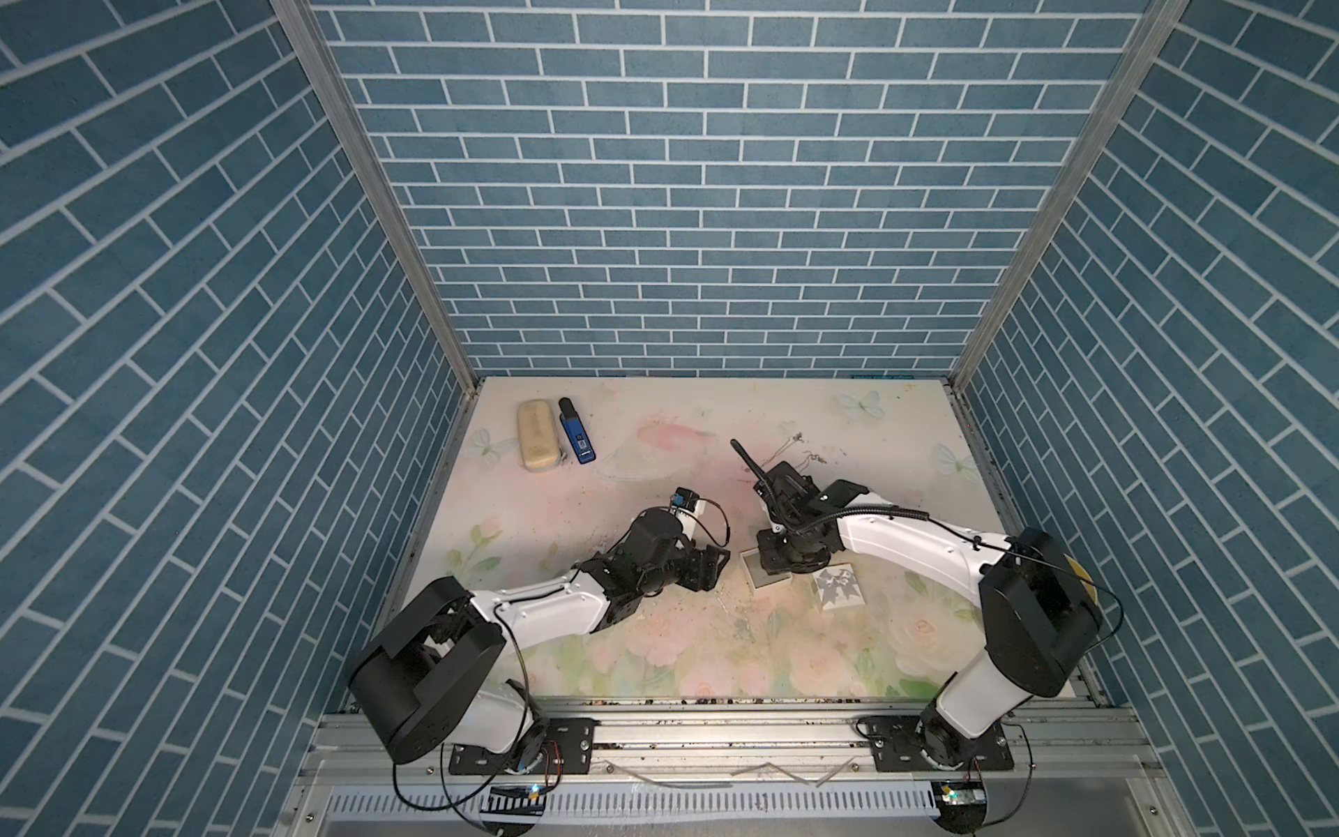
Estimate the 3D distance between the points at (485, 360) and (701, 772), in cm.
96.8
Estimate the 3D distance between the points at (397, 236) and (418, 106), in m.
0.237
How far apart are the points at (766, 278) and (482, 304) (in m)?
0.608
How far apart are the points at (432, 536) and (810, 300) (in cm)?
89.7
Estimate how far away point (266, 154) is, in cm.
68.2
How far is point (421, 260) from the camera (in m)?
1.008
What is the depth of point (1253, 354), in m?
0.612
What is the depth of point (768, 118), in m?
0.823
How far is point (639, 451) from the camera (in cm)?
110.4
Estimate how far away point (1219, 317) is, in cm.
65.2
